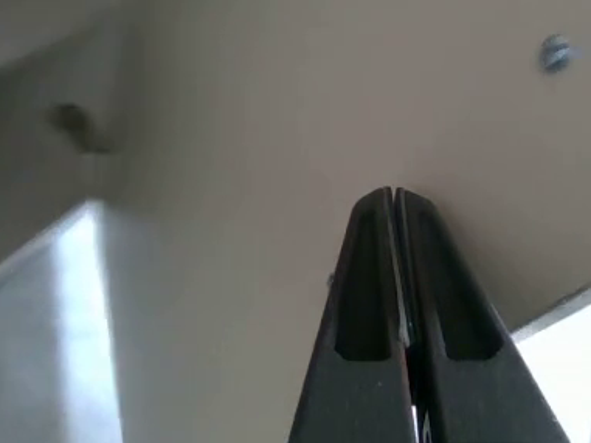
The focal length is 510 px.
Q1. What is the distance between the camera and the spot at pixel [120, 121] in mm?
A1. 525 mm

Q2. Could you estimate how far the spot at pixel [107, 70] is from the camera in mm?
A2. 509 mm

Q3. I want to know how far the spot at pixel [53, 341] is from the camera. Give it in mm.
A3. 664 mm

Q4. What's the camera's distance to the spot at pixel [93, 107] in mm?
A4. 549 mm

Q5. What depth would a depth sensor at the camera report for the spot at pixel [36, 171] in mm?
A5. 636 mm

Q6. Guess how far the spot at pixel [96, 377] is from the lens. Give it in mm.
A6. 662 mm

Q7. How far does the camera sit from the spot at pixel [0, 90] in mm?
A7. 590 mm

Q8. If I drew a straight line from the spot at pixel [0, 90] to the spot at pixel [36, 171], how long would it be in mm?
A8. 96 mm

